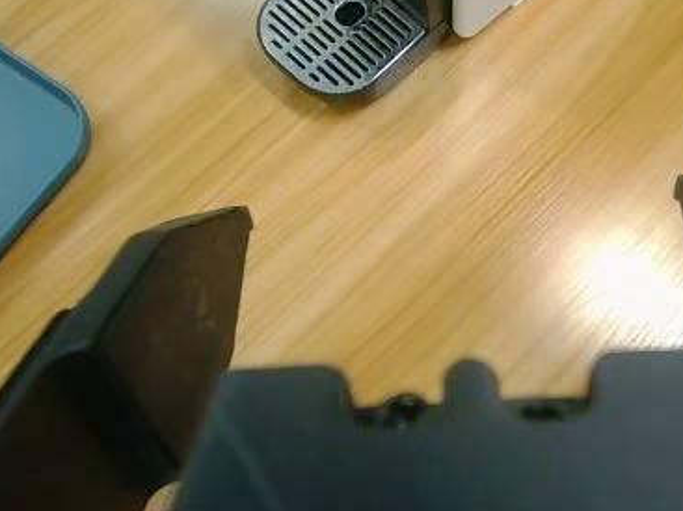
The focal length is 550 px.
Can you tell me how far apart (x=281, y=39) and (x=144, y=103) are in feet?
0.310

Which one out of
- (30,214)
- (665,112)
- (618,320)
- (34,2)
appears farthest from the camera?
(34,2)

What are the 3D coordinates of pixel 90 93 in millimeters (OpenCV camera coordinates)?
(-148, -98, 369)

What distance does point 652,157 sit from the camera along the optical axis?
30.2cm

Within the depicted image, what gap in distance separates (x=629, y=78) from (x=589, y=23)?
0.046m

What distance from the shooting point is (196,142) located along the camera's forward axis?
350mm

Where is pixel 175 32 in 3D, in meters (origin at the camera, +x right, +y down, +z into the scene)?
(-0.101, -0.139, 0.370)

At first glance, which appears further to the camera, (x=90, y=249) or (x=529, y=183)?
(x=90, y=249)

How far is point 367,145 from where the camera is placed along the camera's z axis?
0.333 metres

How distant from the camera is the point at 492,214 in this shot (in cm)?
31.0

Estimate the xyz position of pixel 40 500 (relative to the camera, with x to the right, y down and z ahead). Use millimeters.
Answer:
(-37, 31, 78)

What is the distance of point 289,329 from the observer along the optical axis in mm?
315

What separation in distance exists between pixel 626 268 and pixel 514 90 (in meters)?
0.128

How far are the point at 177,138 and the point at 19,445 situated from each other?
0.297m

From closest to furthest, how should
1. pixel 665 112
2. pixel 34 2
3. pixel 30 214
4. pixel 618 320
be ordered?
1. pixel 618 320
2. pixel 665 112
3. pixel 30 214
4. pixel 34 2

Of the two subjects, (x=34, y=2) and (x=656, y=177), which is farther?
(x=34, y=2)

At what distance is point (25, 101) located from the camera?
14.61 inches

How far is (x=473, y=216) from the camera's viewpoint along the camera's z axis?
1.023 ft

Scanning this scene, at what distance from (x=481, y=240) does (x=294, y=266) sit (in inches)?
4.19

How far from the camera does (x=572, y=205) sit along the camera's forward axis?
0.996ft

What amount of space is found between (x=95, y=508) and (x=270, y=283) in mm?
235

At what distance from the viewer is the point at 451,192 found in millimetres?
318

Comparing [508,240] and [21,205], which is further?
[21,205]
